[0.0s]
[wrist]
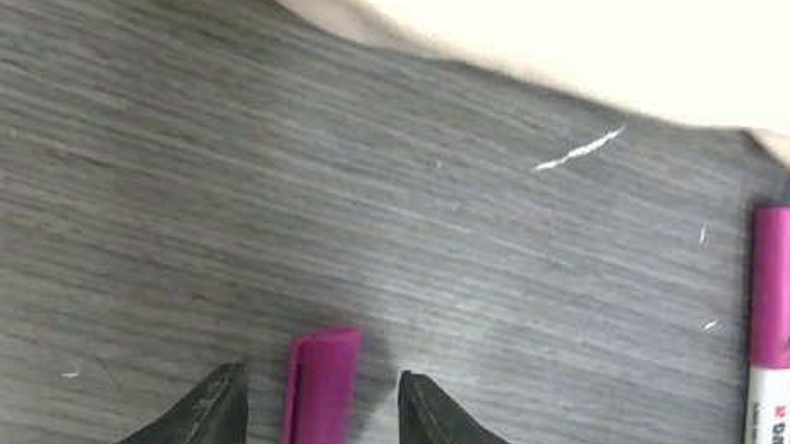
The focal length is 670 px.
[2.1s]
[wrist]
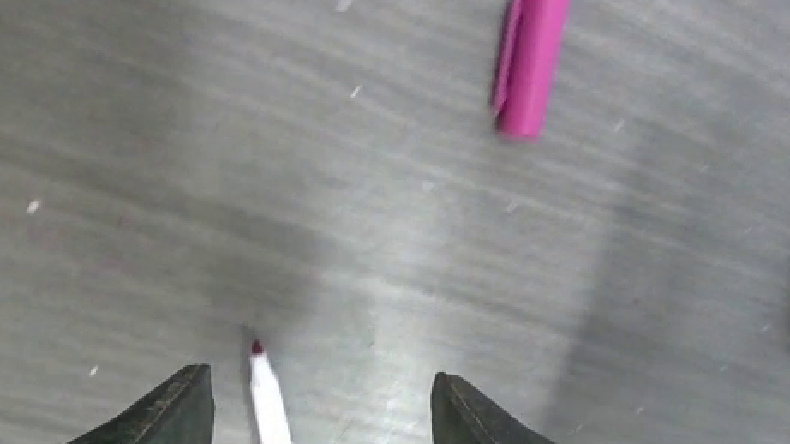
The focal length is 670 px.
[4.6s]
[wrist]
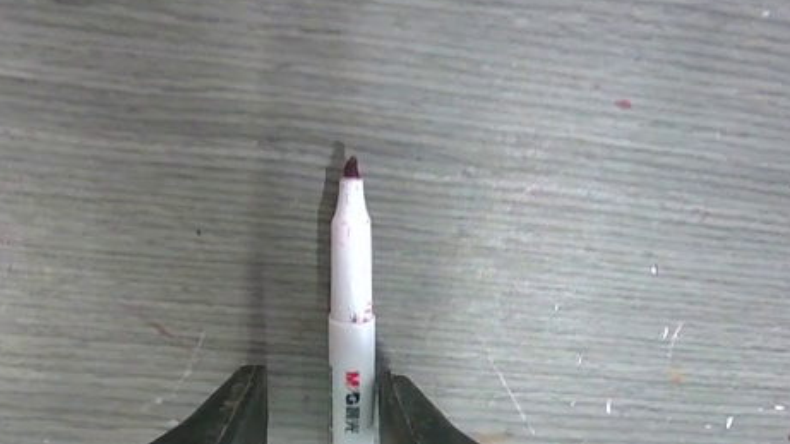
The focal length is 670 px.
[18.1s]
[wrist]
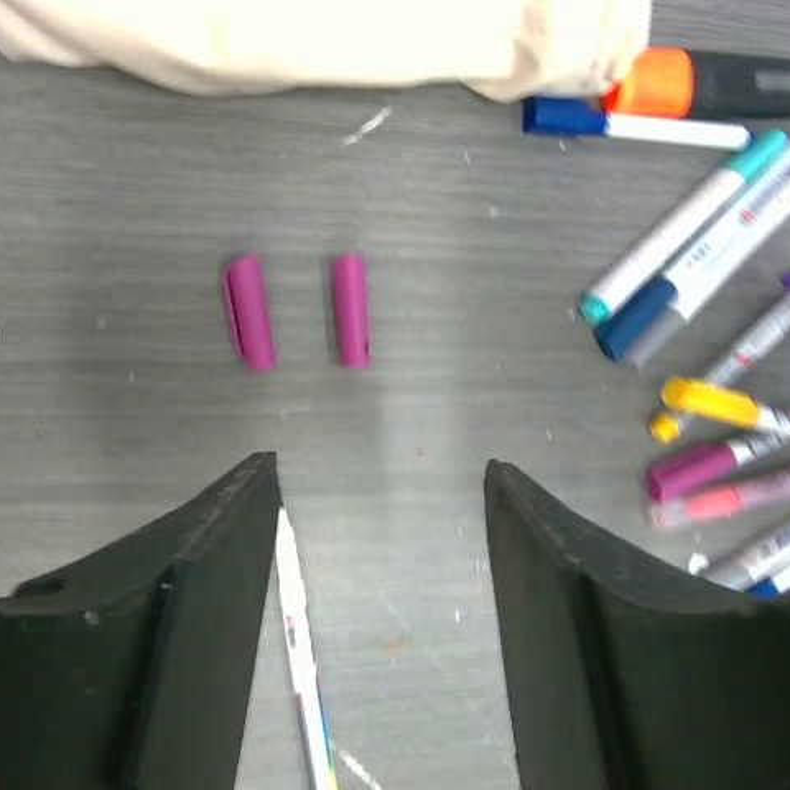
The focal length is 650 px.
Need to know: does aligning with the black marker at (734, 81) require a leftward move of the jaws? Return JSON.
{"estimate": false}
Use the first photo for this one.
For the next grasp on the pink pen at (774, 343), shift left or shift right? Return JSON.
{"estimate": "right"}
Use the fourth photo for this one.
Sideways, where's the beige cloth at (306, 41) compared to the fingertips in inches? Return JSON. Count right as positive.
{"right_in": -1.0}
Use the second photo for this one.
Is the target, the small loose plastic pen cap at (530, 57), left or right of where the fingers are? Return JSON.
{"estimate": "right"}
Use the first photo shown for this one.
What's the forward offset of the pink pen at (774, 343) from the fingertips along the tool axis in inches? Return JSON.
{"estimate_in": 0.8}
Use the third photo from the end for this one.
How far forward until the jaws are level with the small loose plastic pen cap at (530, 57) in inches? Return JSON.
{"estimate_in": 3.4}
